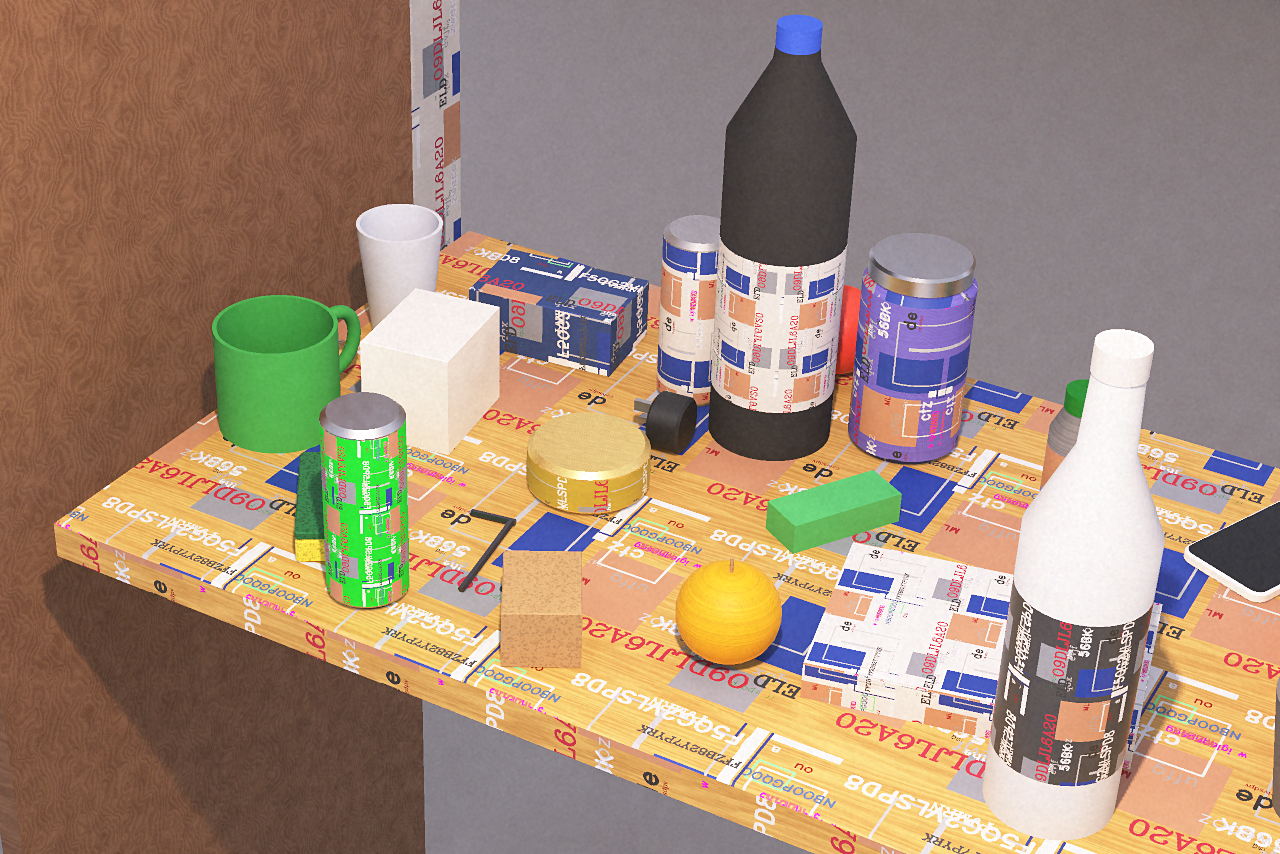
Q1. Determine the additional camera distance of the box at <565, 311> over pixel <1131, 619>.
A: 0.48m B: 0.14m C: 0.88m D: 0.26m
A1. A

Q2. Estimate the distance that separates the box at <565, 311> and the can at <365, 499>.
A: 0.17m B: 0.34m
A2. B

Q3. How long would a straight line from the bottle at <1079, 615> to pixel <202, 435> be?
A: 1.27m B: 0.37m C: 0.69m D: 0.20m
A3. C

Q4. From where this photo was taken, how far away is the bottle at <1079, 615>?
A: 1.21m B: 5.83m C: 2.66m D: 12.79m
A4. A

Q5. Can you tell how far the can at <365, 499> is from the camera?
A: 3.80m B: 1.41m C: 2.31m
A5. B

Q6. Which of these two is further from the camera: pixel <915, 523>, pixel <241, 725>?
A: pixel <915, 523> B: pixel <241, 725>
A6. B

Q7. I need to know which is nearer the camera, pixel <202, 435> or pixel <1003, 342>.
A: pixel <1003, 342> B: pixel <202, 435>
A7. B

